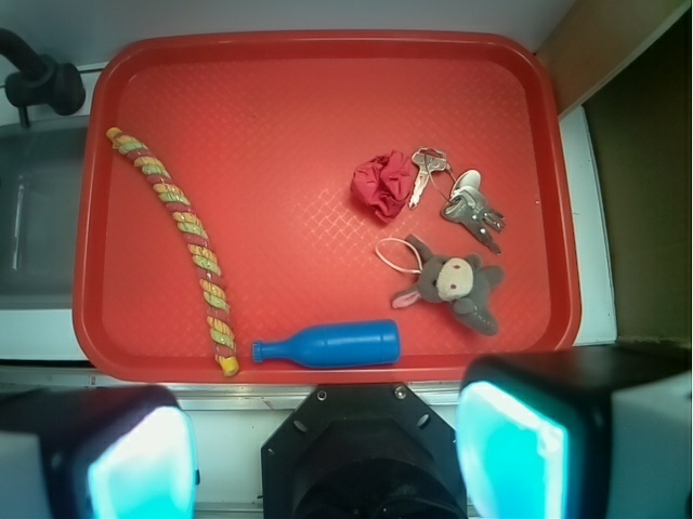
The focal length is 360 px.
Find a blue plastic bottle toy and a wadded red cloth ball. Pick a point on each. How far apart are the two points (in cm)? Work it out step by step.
Blue plastic bottle toy: at (330, 343), depth ~ 25.5 cm
Wadded red cloth ball: at (384, 184), depth ~ 25.4 cm
Difference in the image plane ~ 12.0 cm
Depth difference = 25.5 - 25.4 = 0.1 cm
Total distance = sqrt(difference in the image plane**2 + depth difference**2) = sqrt(12.0**2 + 0.1**2) = 12.0 cm
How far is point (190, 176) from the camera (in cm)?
29.5
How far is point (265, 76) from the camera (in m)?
0.31
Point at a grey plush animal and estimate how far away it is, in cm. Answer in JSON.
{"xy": [455, 284], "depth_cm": 26.6}
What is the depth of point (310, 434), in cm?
25.5
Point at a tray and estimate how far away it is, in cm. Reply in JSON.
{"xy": [326, 39], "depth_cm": 30.1}
